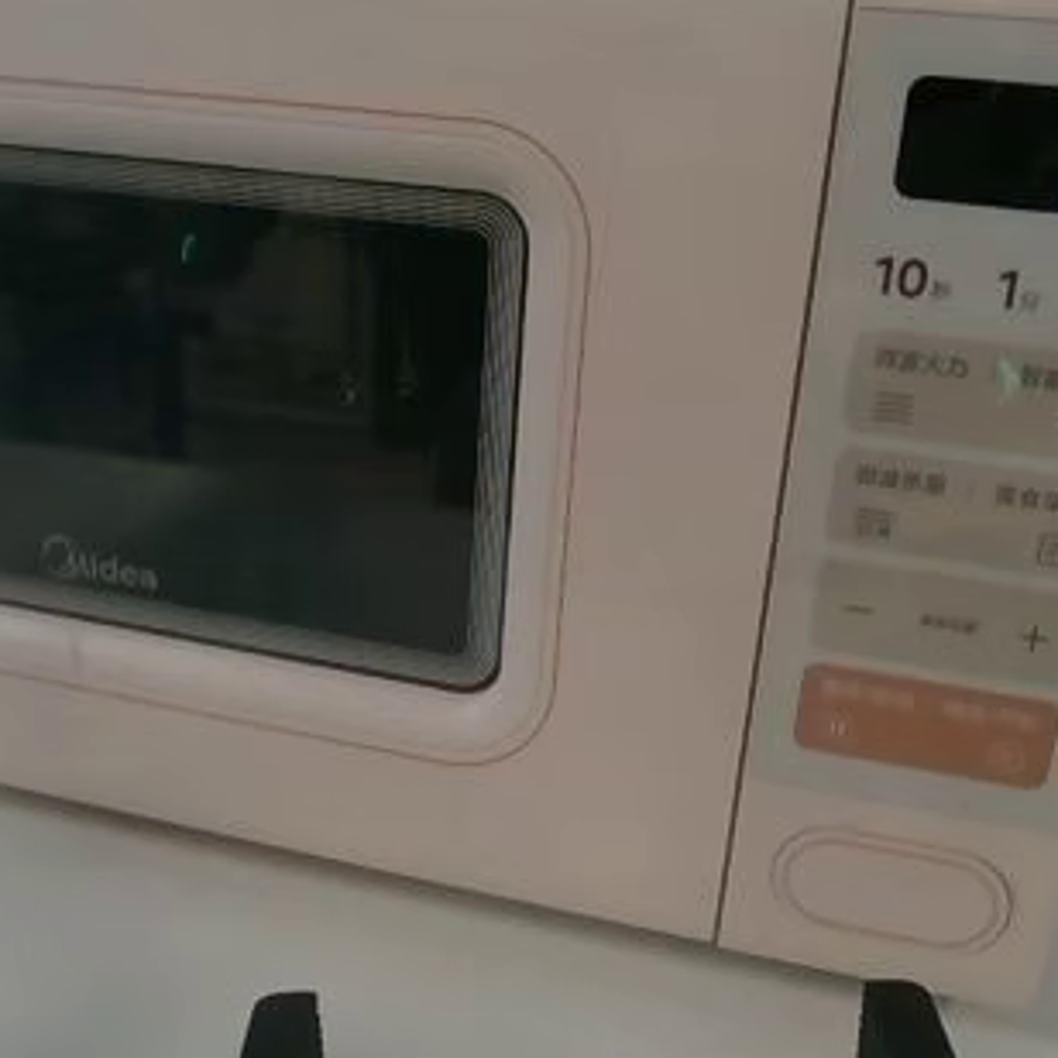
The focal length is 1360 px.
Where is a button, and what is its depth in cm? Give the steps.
Location: (953, 623)
Opposite edges: (938, 669), (954, 578)
Size in the image = √((954 - 938)² + (669 - 578)²) = 92 px
Physical size ≈ 2.2 cm
Distance = focal length · physical size / size in the image = 1360 · 2.2 / 92 = 32.5 cm
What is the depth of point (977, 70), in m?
0.269
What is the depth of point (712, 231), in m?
0.294
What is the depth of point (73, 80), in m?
0.313
